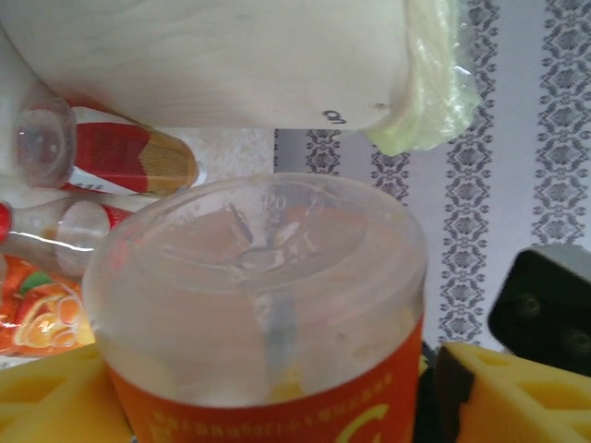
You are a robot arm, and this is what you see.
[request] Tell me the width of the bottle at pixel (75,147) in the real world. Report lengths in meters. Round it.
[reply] 0.06 m
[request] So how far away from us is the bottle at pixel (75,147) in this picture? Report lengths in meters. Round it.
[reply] 0.25 m
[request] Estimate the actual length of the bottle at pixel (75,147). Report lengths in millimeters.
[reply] 144 mm
